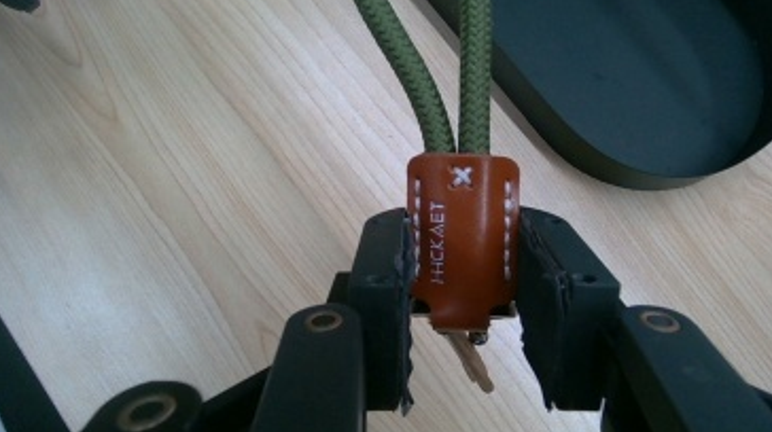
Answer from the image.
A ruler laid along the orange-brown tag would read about 36 mm.
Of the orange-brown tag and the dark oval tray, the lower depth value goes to the orange-brown tag.
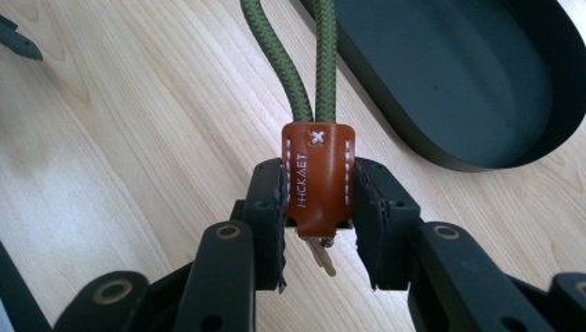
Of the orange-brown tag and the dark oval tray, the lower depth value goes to the orange-brown tag.
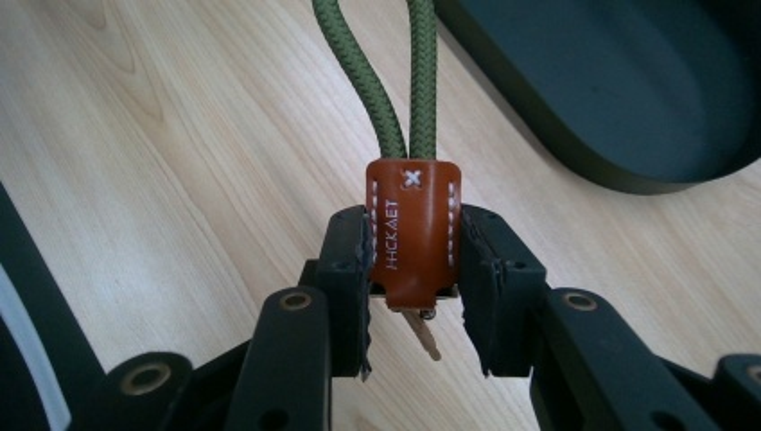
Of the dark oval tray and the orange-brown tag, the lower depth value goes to the orange-brown tag.
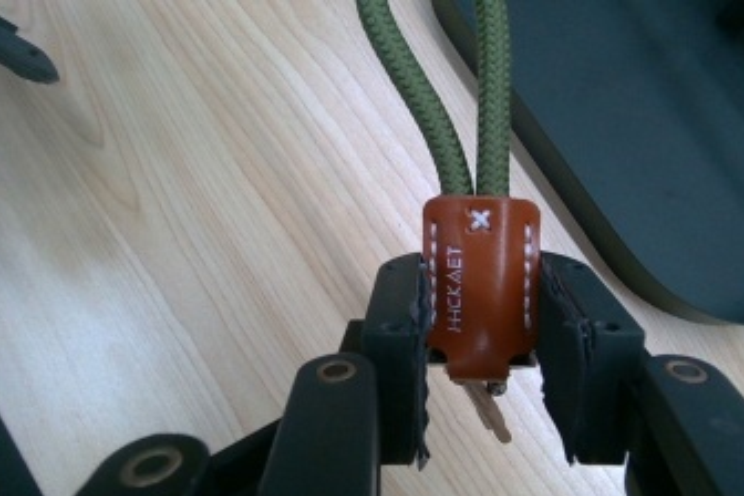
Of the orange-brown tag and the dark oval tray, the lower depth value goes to the orange-brown tag.
